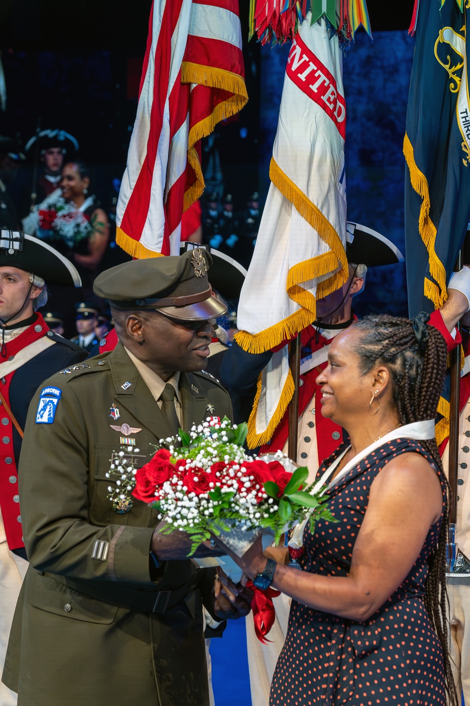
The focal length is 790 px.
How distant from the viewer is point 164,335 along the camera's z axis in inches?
89.7

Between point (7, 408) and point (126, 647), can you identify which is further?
point (7, 408)

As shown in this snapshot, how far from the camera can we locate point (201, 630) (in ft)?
7.72

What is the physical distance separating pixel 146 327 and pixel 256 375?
3.95 feet

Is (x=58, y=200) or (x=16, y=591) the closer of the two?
(x=16, y=591)

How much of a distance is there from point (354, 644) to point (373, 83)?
4238mm

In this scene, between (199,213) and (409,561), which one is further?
(199,213)

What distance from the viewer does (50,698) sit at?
209 cm

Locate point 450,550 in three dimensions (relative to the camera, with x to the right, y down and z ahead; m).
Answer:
(0.87, 0.80, 3.21)

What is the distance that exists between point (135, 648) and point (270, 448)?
1.46 m

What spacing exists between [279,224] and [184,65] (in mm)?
956

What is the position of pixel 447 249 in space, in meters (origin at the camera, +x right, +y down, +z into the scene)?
(0.88, -0.43, 3.28)

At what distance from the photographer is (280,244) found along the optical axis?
3.46 metres

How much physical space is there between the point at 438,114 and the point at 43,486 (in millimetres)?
2300

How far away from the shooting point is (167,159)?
12.2 feet

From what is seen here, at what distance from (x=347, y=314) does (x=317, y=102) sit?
0.93 metres

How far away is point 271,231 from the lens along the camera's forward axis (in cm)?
343

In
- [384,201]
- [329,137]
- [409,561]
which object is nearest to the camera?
[409,561]

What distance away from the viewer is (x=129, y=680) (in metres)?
2.12

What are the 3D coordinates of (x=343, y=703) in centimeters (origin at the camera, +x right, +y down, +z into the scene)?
(26, 84, 190)

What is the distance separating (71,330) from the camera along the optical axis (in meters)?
6.16

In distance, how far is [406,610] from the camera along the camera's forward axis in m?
1.93

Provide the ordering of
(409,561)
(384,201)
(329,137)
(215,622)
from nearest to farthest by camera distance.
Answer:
(409,561) → (215,622) → (329,137) → (384,201)
